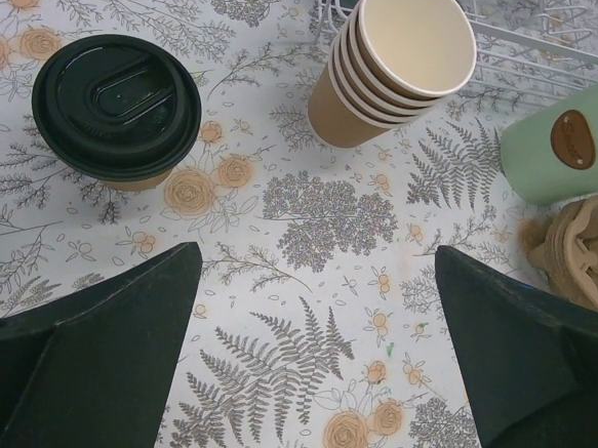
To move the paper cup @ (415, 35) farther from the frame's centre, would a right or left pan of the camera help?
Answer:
Left.
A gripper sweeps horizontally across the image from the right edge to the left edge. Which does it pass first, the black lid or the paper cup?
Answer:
The paper cup.
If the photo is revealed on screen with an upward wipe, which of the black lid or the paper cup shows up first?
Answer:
The black lid.
